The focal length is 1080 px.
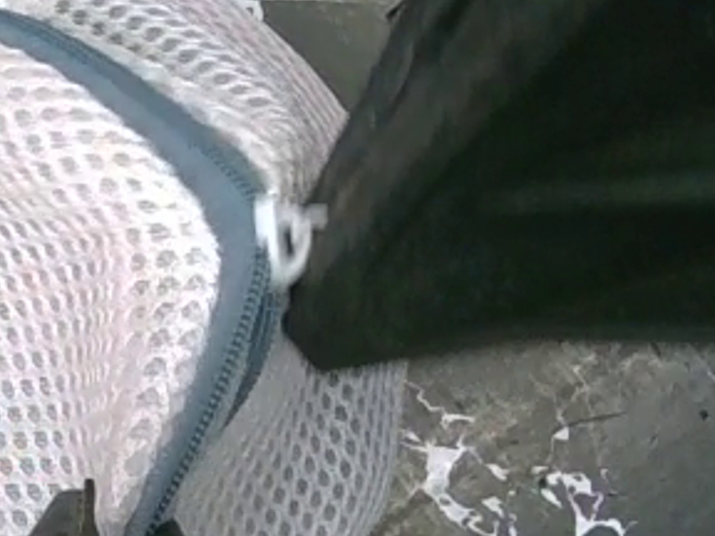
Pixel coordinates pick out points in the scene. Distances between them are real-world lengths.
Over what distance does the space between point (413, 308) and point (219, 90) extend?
0.04m

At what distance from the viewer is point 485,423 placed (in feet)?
0.91

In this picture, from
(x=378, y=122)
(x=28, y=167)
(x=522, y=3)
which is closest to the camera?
(x=522, y=3)

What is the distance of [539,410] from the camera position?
0.915 ft

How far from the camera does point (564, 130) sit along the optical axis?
0.11 meters

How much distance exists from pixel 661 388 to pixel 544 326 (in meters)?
0.16

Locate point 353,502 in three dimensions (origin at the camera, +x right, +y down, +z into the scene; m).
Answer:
(-0.001, 0.036, 0.166)

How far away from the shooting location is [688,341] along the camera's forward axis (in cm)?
12.7

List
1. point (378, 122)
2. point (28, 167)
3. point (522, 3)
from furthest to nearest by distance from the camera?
point (28, 167)
point (378, 122)
point (522, 3)

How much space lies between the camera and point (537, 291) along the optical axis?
127mm

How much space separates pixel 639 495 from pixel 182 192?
7.20 inches

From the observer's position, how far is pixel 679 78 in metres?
0.11

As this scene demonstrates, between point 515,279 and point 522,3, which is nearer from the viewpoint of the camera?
point 522,3

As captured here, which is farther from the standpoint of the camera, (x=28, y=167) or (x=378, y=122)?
(x=28, y=167)

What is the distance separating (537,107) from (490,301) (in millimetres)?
27

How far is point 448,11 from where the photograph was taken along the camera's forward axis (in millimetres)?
116

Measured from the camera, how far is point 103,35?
0.503 ft

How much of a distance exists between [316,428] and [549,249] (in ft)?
0.14

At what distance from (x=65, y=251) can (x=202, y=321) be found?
0.96 inches

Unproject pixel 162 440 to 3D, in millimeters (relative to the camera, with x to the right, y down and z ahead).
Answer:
(-23, 21, 127)

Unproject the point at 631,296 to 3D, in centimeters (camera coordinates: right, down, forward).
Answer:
(2.9, 0.4, 12.7)

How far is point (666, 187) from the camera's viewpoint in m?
0.11
